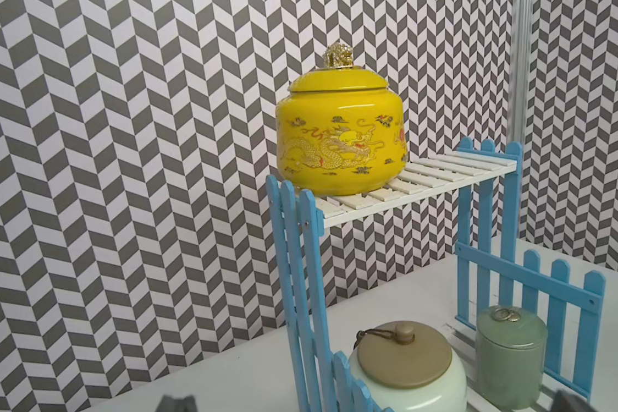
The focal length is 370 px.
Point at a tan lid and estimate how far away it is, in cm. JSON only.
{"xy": [406, 360], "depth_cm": 37.5}
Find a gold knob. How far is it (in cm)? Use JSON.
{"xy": [340, 60], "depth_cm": 34.5}
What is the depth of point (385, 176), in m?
0.354
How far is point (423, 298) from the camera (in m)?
0.694
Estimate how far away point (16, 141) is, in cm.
43.7
